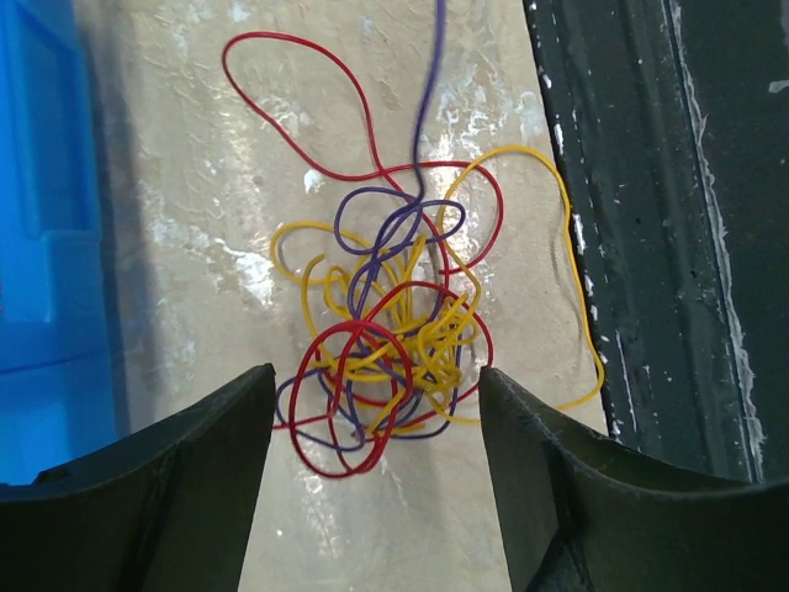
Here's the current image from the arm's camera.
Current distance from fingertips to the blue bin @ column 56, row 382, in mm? about 100 millimetres
